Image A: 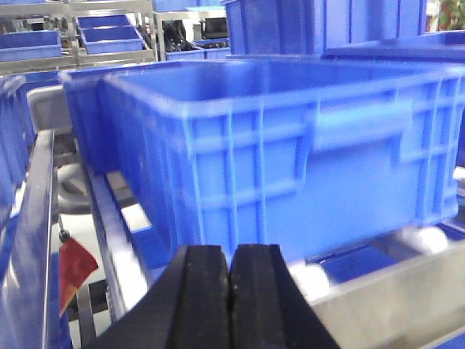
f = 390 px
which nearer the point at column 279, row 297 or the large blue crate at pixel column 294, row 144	The point at column 279, row 297
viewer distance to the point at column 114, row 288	37.3 cm
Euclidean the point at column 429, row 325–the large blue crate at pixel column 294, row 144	19.1 cm
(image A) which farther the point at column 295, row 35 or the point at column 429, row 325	The point at column 295, row 35
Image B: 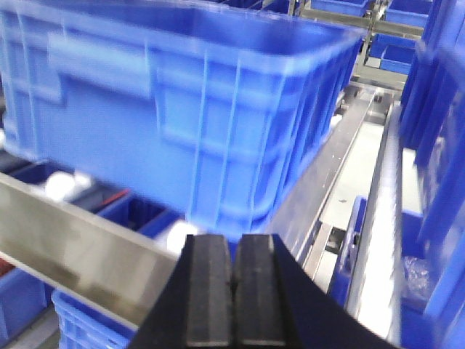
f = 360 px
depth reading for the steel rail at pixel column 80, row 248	30.3 cm
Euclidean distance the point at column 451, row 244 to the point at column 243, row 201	17.6 cm
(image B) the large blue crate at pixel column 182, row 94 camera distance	28.9 cm
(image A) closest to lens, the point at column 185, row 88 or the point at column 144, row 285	The point at column 144, row 285
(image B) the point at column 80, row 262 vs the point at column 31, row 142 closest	The point at column 80, row 262
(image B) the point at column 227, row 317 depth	7.8 cm
